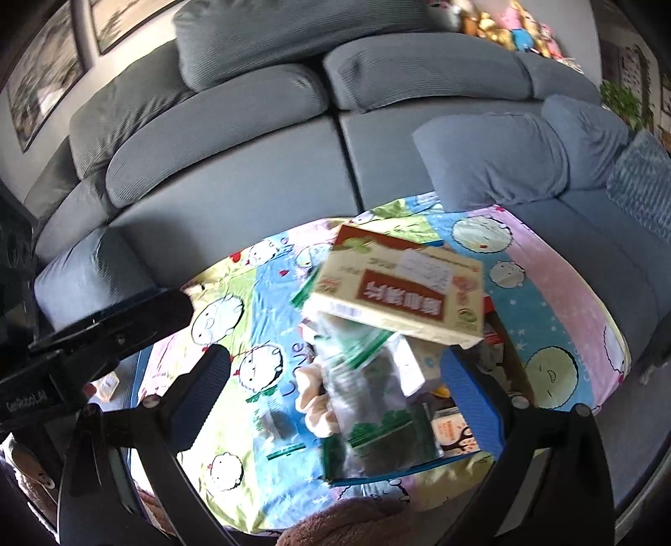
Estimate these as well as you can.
1. Who's closer to the camera, the small tree-printed pack @ x=453, y=433 or the green strip @ x=287, y=452?
small tree-printed pack
2. How far is the bag @ x=378, y=412 from where the picture was taken (centimeters)? Number only.
20.4
3. Is pixel x=458, y=160 or is pixel x=470, y=274 the farther one from the camera?
pixel x=458, y=160
